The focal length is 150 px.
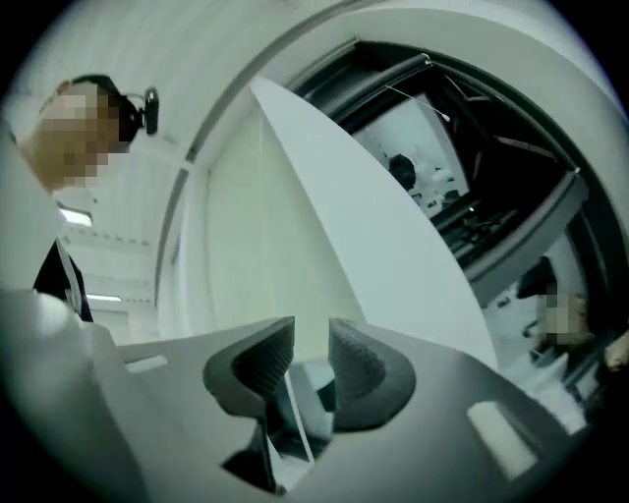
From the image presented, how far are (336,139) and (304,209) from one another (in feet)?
0.771

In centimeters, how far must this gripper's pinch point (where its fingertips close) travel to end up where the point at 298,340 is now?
28.8

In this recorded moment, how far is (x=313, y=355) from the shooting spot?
305 millimetres

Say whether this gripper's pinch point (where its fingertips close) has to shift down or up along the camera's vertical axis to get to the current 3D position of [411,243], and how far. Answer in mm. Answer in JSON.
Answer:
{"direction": "up", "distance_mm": 56}

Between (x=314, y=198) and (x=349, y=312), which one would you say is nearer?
(x=314, y=198)

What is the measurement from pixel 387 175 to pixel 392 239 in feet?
0.205

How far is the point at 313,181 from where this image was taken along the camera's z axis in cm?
17.0

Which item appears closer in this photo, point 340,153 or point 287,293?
point 340,153

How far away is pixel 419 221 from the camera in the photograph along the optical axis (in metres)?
0.104

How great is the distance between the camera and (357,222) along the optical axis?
13.2 cm

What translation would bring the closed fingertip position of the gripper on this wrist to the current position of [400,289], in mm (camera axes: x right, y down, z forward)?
(83, -16, 9)

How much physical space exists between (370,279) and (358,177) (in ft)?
0.330

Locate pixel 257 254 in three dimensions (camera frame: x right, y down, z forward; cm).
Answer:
(-18.1, 2.5, 46.3)

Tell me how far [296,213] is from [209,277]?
0.624 meters

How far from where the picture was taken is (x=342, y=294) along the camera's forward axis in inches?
11.60

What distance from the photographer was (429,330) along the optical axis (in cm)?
9.8

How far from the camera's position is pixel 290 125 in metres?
0.222

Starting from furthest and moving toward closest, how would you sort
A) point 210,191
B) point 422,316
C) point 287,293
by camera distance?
point 210,191 > point 287,293 > point 422,316

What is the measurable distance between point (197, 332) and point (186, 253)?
40.1 centimetres

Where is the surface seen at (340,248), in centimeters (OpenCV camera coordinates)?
(2.6, 0.1, 13.7)

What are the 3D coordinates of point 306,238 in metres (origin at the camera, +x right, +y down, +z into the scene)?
(-0.017, -0.023, 0.367)

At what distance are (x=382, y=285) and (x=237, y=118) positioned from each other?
4.295ft

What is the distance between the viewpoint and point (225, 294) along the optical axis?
55.2 centimetres

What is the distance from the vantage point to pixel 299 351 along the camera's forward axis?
0.325 meters

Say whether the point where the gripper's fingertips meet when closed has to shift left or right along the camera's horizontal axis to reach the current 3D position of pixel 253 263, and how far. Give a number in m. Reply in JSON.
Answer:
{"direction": "left", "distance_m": 0.191}

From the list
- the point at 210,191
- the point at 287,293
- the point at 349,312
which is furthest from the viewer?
the point at 210,191
